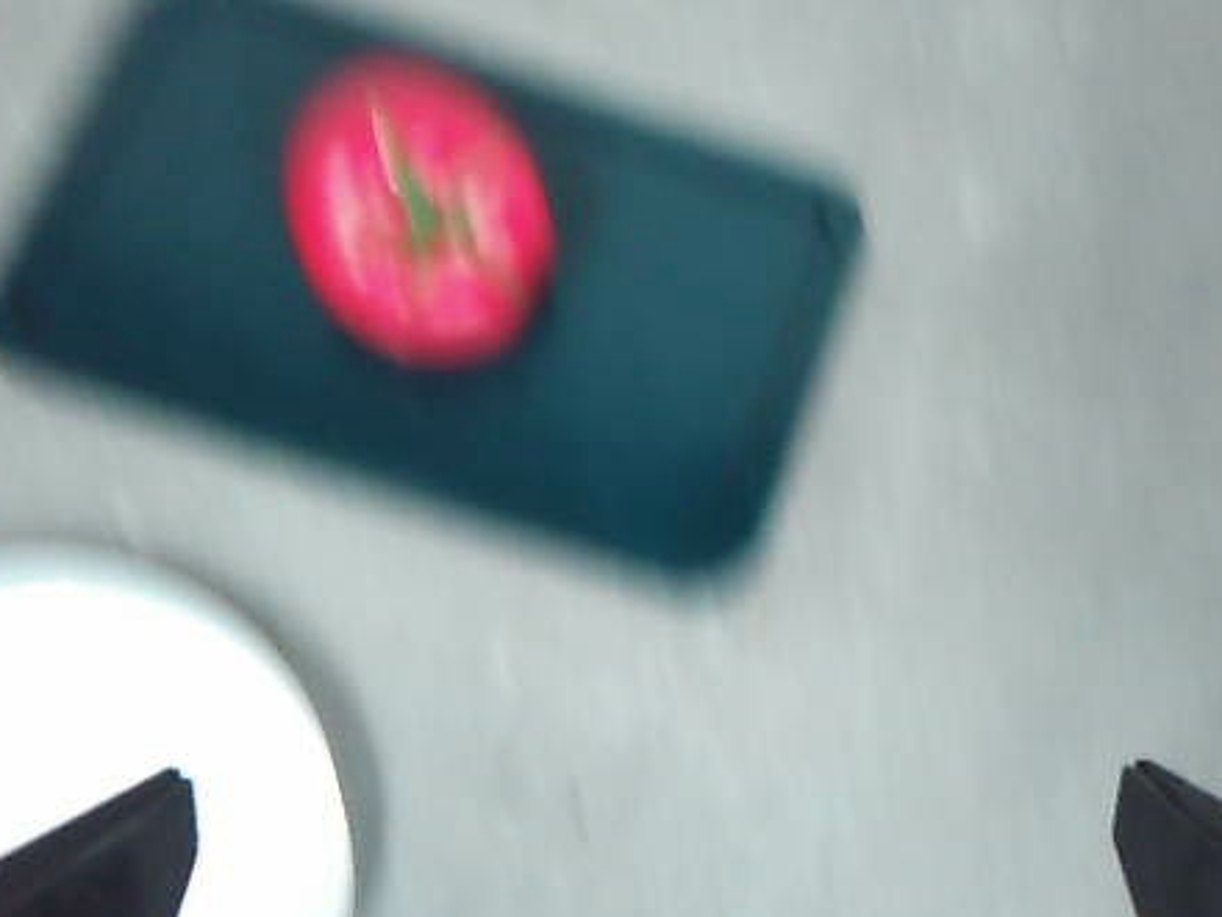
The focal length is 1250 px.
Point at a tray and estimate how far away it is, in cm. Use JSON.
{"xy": [662, 373], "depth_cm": 42.6}
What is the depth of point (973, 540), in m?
0.43
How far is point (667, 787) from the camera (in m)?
0.41
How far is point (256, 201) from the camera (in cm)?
42.2
